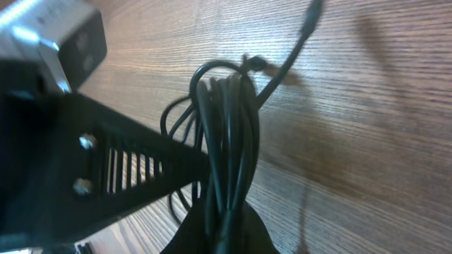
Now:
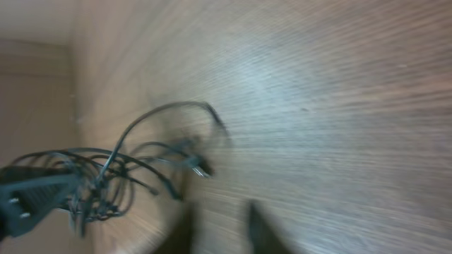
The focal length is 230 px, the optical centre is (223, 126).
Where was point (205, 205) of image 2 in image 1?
[265, 182]
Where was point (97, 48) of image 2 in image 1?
out of view
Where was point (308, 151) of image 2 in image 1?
out of view
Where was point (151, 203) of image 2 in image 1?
hidden
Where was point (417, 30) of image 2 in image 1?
out of view
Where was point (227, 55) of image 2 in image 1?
out of view
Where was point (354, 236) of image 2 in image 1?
out of view
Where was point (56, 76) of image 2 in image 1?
out of view
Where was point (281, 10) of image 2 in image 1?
out of view
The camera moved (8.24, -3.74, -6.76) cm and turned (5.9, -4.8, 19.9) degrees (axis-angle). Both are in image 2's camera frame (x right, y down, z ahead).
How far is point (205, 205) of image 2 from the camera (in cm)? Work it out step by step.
Same point in image 1: (265, 182)
Lens distortion: small
Without the rotation = (265, 182) rotated by (-5.9, 4.8, -19.9) degrees = (308, 187)
Shift in x = 308 - 205 = 103 px
Pixels from centre = 308 - 223 = 85 px
Depth = (focal length × move right - pixels from centre × move ahead) / shift = (230 × 8.24 - 85 × (-6.76)) / 103 = (1895.2 - (-574.6)) / 103 = 2469.8 / 103 = 24.0 cm
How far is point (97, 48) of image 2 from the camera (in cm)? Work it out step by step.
Same point in image 1: out of view, so can't triangulate
Depth ≈ 51.1 cm
